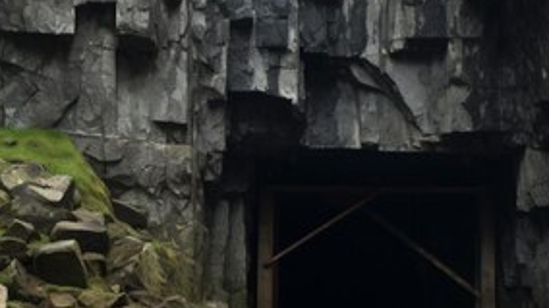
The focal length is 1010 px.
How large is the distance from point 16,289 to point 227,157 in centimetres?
1178

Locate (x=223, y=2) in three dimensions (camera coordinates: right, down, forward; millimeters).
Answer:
(-1262, -3698, 25128)

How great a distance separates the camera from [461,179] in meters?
28.9

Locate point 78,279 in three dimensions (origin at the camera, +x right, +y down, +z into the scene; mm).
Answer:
(-3133, 2004, 15999)

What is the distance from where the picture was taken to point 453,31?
2512 cm

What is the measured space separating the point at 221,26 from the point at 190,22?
942mm

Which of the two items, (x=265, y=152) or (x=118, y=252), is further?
(x=265, y=152)

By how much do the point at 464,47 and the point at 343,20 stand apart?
314 centimetres

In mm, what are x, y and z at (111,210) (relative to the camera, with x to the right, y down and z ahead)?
(-3320, 1140, 20457)

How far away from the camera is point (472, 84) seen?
82.5ft

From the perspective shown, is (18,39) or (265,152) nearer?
(18,39)

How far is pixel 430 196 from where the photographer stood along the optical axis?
100.0 feet

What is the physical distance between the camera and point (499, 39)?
25.3 m

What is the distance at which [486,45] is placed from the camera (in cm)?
2518

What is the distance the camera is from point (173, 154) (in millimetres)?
22652

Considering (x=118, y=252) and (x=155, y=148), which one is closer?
(x=118, y=252)

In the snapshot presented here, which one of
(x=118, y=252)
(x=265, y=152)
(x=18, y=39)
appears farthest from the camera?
(x=265, y=152)

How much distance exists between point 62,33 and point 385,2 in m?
8.34

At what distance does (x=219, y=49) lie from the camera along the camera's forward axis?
81.0 ft

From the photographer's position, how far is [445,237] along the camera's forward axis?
3059cm

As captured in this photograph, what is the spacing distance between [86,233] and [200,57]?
8.20 m

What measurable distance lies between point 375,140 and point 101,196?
839 centimetres

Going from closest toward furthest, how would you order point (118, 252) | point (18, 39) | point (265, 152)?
1. point (118, 252)
2. point (18, 39)
3. point (265, 152)
